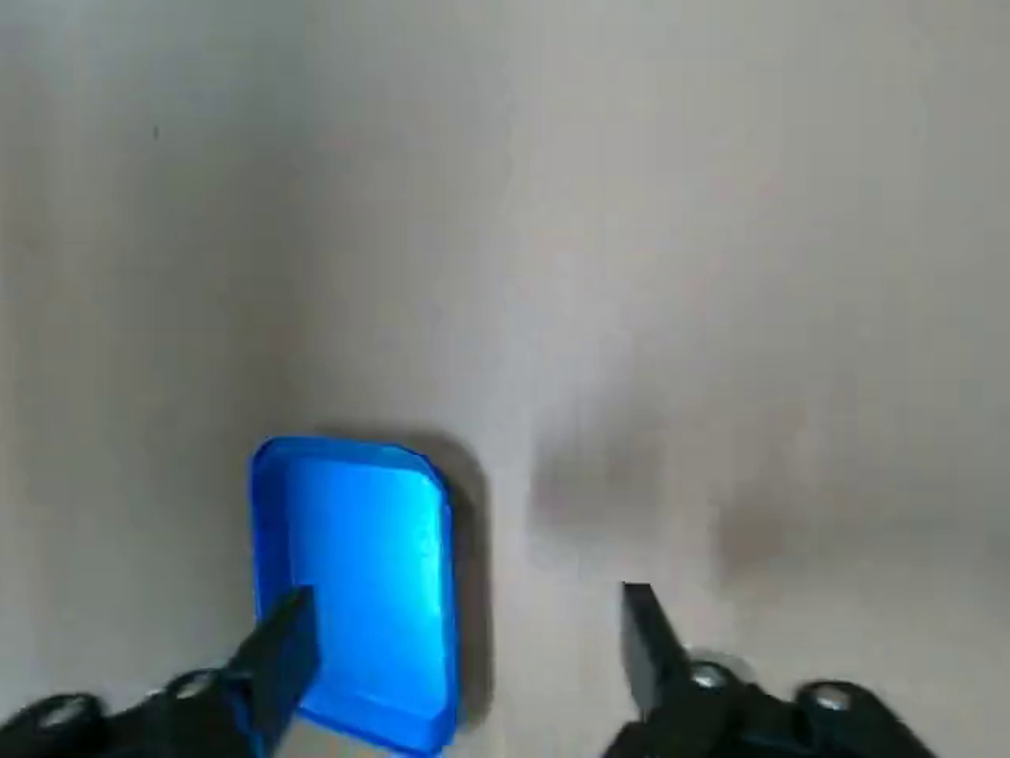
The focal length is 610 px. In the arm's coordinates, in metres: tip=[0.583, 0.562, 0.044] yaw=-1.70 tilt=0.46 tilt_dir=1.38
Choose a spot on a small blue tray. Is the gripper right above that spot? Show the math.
Small blue tray: pixel (354, 585)
Going straight down, the gripper lands at: (537, 545)
Error right in the image ≈ -0.071 m
Error up in the image ≈ -0.024 m
Image right, in the arm's axes = (cos(yaw), sin(yaw)) = (cos(-1.70), sin(-1.70)) = (-0.129, -0.992)
Image up, in the arm's axes = (-sin(yaw), cos(yaw)) = (0.992, -0.129)
Move = error right · image right + error up · image up = -0.071 · (-0.129, -0.992) + (-0.024) · (0.992, -0.129) = (-0.015, 0.074) m
New position = tip + move = (0.583, 0.562) + (-0.015, 0.074) = (0.568, 0.636) m
Length of the move = √((-0.015)² + 0.074²) = 0.076 m
Lined up (within 0.02 m)? 0.076 ≥ 0.02, so no
